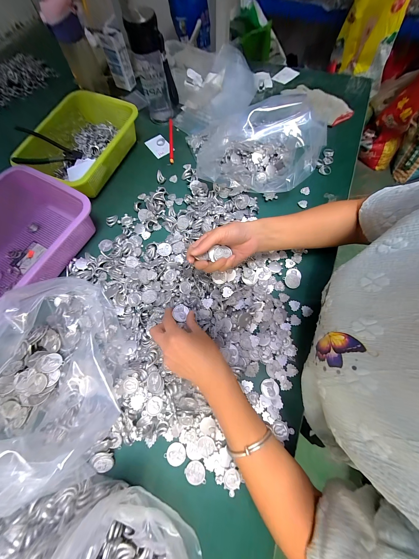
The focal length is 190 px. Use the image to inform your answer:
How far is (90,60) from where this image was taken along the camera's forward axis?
20.63 inches

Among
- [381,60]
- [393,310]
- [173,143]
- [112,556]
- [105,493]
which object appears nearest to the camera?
[393,310]

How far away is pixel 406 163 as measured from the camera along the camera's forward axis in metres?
1.263

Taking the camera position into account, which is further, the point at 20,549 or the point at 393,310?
the point at 20,549

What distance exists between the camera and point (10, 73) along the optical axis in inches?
23.35

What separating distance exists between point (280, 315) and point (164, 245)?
0.872ft

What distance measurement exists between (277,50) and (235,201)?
1.576 m

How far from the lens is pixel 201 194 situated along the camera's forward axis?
1.437ft

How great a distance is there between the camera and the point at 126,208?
0.451 metres

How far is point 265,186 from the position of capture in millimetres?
418

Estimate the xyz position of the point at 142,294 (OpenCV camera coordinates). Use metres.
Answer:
(-0.129, 0.029, 0.365)

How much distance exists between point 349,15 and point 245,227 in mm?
1345

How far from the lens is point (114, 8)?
0.634 meters

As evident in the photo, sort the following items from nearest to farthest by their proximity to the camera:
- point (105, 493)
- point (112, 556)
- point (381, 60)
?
point (112, 556) < point (105, 493) < point (381, 60)

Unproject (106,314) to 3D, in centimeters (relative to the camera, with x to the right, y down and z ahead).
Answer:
(-18.7, 6.3, 34.5)

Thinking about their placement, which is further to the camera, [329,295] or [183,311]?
[183,311]

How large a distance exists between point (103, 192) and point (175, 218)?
19.9 cm

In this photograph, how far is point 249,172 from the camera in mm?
433

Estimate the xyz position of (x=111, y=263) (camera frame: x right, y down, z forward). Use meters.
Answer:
(-0.207, -0.033, 0.402)

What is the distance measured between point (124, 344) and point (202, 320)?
0.140 metres

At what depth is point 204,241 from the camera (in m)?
0.286

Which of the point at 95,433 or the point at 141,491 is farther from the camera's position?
the point at 95,433

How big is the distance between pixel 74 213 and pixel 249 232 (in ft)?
1.360
